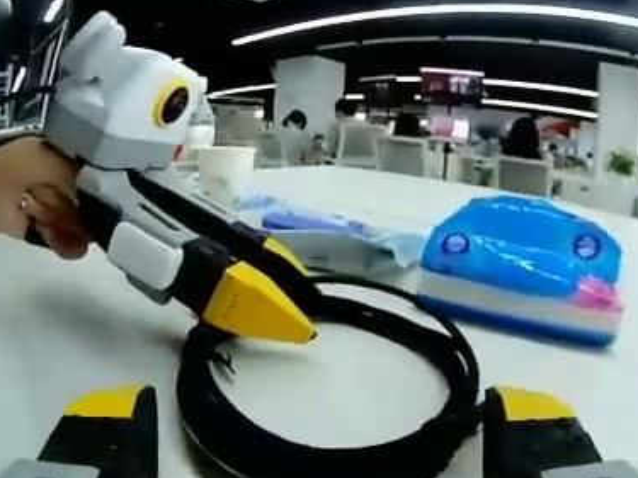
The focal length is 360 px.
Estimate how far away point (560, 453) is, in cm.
5.7
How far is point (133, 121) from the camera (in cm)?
15.5
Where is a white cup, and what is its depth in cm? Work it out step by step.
Location: (225, 167)
Edges: (199, 176), (250, 176)
Apparent size = 250 - 199 = 51 px
Real size: about 6.0 cm
Depth = focal length * real size / apparent size = 360 * 6.0 / 51 = 42.4 cm
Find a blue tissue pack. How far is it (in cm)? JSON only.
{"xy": [521, 264], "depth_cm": 18.5}
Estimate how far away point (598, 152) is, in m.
4.122
